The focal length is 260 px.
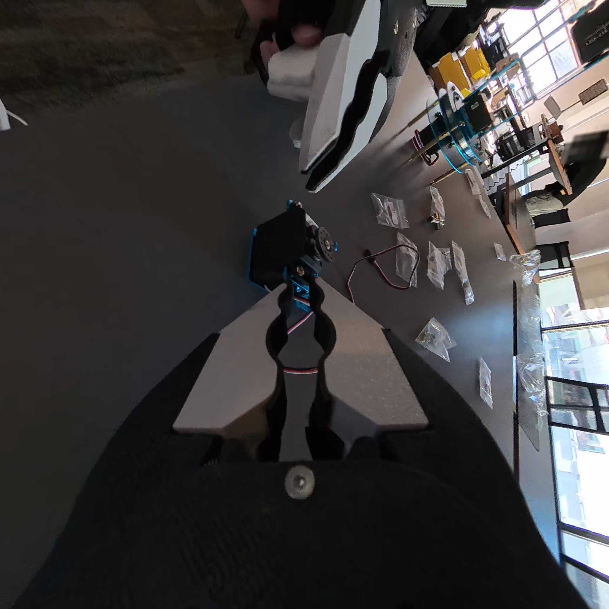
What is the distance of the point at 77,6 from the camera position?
1.13 meters

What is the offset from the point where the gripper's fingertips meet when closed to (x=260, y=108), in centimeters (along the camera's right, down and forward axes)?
(-3.6, -15.7, 6.8)

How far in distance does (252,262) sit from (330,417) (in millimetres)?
117

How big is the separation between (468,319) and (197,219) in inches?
16.12

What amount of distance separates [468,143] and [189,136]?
0.36 metres

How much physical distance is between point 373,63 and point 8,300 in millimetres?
241

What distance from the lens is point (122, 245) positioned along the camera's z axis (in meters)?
0.13

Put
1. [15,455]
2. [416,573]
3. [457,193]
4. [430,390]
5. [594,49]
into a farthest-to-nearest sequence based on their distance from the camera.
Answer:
[457,193] > [594,49] > [15,455] > [430,390] > [416,573]

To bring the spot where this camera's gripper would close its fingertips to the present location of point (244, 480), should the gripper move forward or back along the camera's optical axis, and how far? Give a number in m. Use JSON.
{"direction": "back", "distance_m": 0.103}

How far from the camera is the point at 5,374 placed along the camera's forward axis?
0.322 feet

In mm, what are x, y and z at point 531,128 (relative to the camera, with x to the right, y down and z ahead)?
(3457, -2674, 3892)

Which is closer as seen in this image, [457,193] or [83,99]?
[457,193]

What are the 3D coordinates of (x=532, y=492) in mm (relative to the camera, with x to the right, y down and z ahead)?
(352, 289, 394)

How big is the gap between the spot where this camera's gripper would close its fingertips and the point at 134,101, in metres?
0.15

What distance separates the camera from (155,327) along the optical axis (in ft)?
0.44

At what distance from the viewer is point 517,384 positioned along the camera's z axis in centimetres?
47.1

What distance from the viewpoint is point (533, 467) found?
424mm

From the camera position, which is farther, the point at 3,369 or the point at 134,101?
the point at 134,101

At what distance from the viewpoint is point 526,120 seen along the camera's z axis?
455.4 centimetres

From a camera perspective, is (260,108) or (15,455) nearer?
(15,455)

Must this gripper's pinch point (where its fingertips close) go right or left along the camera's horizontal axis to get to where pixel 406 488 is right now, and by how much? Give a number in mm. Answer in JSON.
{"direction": "right", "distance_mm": 21}

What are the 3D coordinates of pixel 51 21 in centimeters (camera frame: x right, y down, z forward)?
(-104.0, -116.6, 105.2)

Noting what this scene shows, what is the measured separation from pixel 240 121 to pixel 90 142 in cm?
11.0

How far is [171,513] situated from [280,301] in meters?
0.08

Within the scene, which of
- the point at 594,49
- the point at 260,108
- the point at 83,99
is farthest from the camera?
the point at 83,99

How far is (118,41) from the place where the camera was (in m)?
1.21

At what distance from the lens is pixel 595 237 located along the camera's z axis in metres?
3.89
